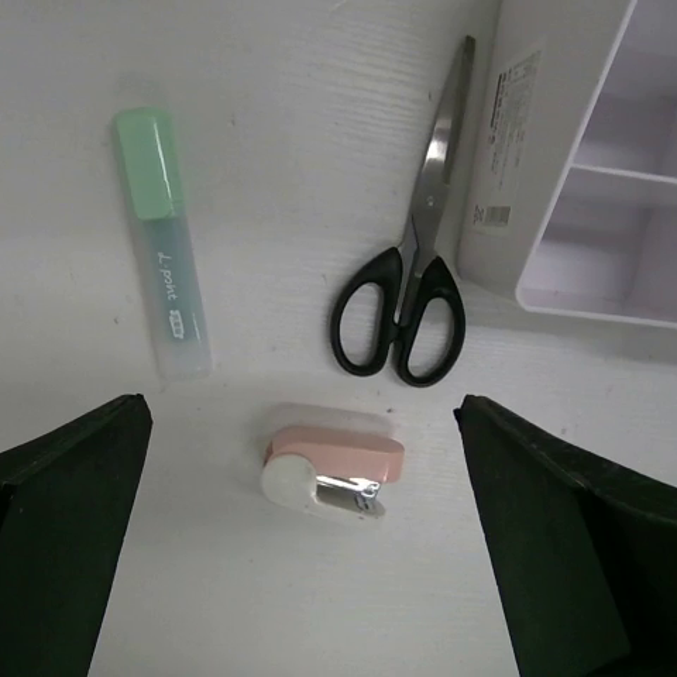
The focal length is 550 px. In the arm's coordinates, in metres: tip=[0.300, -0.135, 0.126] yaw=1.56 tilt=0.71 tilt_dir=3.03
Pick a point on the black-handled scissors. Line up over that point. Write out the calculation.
Black-handled scissors: at (411, 274)
Going straight down, the gripper lands at: (292, 335)
Gap right in the picture ≈ 0.056 m
Gap up in the picture ≈ 0.029 m
Picture right, in the arm's axes = (cos(yaw), sin(yaw)) = (cos(1.56), sin(1.56)) = (0.011, 1.000)
Picture up, in the arm's axes = (-sin(yaw), cos(yaw)) = (-1.000, 0.011)
Move = gap right × picture right + gap up × picture up = 0.056 × (0.011, 1.000) + 0.029 × (-1.000, 0.011) = (-0.028, 0.056) m
New position = tip + move = (0.300, -0.135) + (-0.028, 0.056) = (0.272, -0.079) m
Length of the move = √((-0.028)² + 0.056²) = 0.063 m
Lined up already (within 0.02 m)? 0.063 ≥ 0.02, so no
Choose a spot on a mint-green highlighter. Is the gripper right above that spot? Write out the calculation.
Mint-green highlighter: at (144, 134)
Going straight down, the gripper lands at: (292, 335)
Gap right in the picture ≈ -0.060 m
Gap up in the picture ≈ 0.087 m
Picture right, in the arm's axes = (cos(yaw), sin(yaw)) = (cos(1.56), sin(1.56)) = (0.011, 1.000)
Picture up, in the arm's axes = (-sin(yaw), cos(yaw)) = (-1.000, 0.011)
Move = gap right × picture right + gap up × picture up = -0.060 × (0.011, 1.000) + 0.087 × (-1.000, 0.011) = (-0.088, -0.059) m
New position = tip + move = (0.300, -0.135) + (-0.088, -0.059) = (0.212, -0.194) m
Length of the move = √((-0.088)² + (-0.059)²) = 0.106 m
Lined up (within 0.02 m)? 0.106 ≥ 0.02, so no
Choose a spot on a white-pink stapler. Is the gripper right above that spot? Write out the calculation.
White-pink stapler: at (329, 473)
Going straight down, the gripper lands at: (292, 335)
Gap right in the picture ≈ 0.015 m
Gap up in the picture ≈ -0.061 m
Picture right, in the arm's axes = (cos(yaw), sin(yaw)) = (cos(1.56), sin(1.56)) = (0.011, 1.000)
Picture up, in the arm's axes = (-sin(yaw), cos(yaw)) = (-1.000, 0.011)
Move = gap right × picture right + gap up × picture up = 0.015 × (0.011, 1.000) + (-0.061) × (-1.000, 0.011) = (0.061, 0.014) m
New position = tip + move = (0.300, -0.135) + (0.061, 0.014) = (0.361, -0.121) m
Length of the move = √(0.061² + 0.014²) = 0.063 m
Lined up (within 0.02 m)? 0.063 ≥ 0.02, so no
